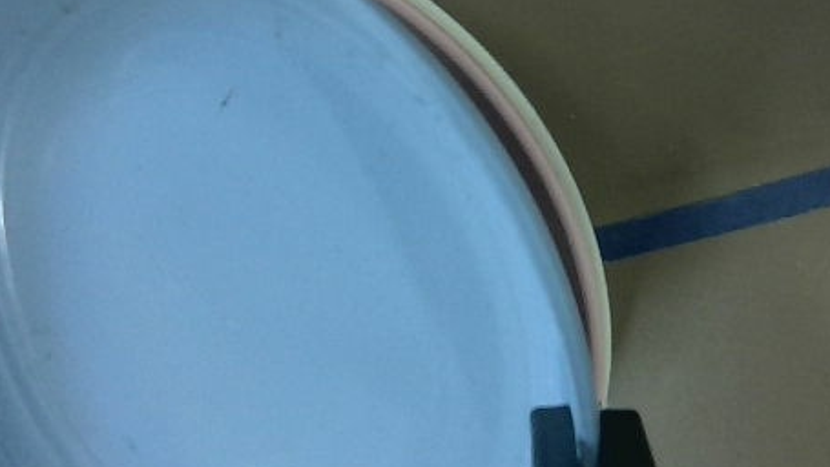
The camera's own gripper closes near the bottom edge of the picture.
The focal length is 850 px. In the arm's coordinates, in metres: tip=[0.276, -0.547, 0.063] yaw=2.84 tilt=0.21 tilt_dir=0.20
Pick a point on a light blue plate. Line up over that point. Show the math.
Light blue plate: at (256, 316)
Going straight down, the gripper lands at: (599, 384)
Offset right in the image ≈ -0.077 m
Offset up in the image ≈ 0.017 m
Image right, in the arm's axes = (cos(yaw), sin(yaw)) = (cos(2.84), sin(2.84)) = (-0.955, 0.297)
Image up, in the arm's axes = (-sin(yaw), cos(yaw)) = (-0.297, -0.955)
Move = offset right × image right + offset up × image up = -0.077 × (-0.955, 0.297) + 0.017 × (-0.297, -0.955) = (0.068, -0.039) m
New position = tip + move = (0.276, -0.547) + (0.068, -0.039) = (0.344, -0.586) m
Length of the move = √(0.068² + (-0.039)²) = 0.078 m
Lined up before moving (within 0.02 m)? 0.078 ≥ 0.02, so no
